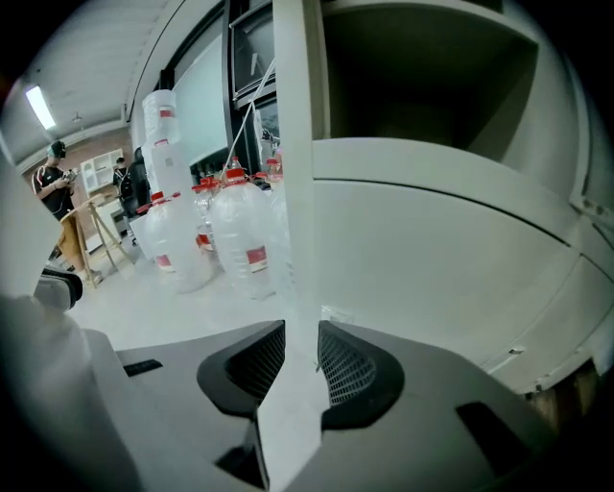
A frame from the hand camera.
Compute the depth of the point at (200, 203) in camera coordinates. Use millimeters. Roughly 637 millimeters.
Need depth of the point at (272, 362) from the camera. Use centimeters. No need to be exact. Estimated at 9 centimeters.
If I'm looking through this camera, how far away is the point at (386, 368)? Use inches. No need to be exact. The camera is 2 inches from the point at (386, 368).
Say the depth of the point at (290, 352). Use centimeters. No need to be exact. 41 centimeters from the camera.
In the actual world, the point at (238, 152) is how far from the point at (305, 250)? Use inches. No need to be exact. Roughly 47 inches in a straight line.
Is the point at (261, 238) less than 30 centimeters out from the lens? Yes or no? No
